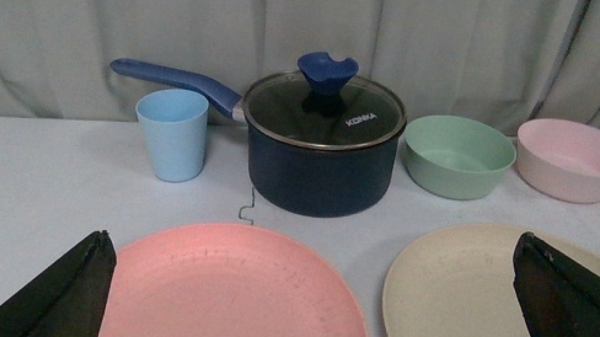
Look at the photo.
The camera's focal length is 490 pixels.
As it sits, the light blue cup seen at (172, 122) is 8.8 centimeters tall.
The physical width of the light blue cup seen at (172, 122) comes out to 6.4 centimeters.
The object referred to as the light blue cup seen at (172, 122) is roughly 10.2 centimeters long.
